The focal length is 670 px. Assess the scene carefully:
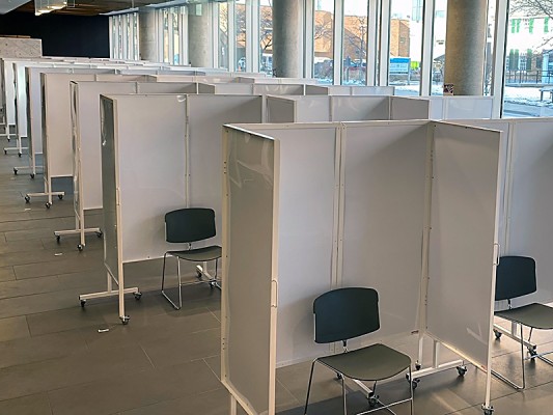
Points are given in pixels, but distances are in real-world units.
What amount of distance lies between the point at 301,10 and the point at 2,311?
1018cm

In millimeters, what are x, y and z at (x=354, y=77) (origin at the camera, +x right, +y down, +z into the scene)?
(1519, -2542, 13000)

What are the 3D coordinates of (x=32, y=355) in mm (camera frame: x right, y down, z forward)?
(-1848, 1121, 5024)

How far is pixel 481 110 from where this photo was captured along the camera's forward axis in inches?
287

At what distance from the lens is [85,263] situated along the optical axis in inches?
286

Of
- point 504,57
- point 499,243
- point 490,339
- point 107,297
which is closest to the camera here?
point 490,339

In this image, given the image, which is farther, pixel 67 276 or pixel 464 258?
pixel 67 276

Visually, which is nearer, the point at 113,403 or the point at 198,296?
the point at 113,403

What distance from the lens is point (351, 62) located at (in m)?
13.1

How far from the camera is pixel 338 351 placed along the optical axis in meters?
4.28

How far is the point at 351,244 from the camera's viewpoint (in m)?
4.22

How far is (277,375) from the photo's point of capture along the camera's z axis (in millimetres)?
4785

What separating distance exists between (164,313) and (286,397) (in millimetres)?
1840

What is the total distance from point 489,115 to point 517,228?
2680mm

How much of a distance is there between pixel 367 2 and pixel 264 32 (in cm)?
554

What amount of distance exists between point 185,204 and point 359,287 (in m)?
2.47

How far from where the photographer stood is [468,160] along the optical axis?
4.09 m

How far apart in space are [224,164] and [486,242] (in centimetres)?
165

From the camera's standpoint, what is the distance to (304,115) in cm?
635

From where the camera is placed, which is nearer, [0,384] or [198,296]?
[0,384]

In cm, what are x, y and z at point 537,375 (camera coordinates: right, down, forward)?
(189, 121, 482)

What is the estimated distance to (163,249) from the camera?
240 inches

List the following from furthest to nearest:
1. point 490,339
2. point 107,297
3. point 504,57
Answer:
1. point 504,57
2. point 107,297
3. point 490,339
